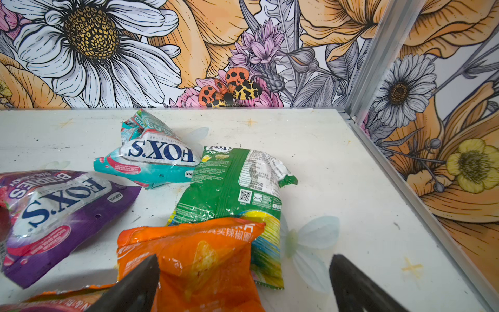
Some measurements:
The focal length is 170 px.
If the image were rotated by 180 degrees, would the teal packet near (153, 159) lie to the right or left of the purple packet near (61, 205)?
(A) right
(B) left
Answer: B
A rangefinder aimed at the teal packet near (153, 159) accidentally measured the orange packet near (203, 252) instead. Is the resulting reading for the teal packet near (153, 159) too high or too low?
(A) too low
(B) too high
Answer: A
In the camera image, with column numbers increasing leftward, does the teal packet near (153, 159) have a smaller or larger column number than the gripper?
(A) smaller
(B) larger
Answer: B
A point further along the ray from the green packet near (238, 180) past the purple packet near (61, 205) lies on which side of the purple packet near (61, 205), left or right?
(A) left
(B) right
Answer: A
